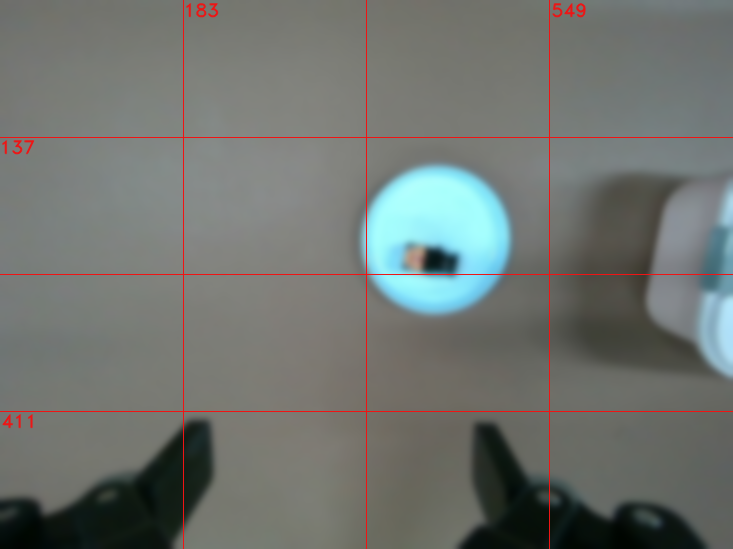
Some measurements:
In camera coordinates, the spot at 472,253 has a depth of 578 millimetres.
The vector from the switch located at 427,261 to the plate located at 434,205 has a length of 76 millimetres.
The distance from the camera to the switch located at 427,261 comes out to 551 millimetres.
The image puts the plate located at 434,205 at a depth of 571 millimetres.
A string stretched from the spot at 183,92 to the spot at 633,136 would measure 575 millimetres.
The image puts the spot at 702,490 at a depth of 624 millimetres.
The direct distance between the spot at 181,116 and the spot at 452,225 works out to 374 millimetres.
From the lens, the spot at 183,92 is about 557 millimetres away.
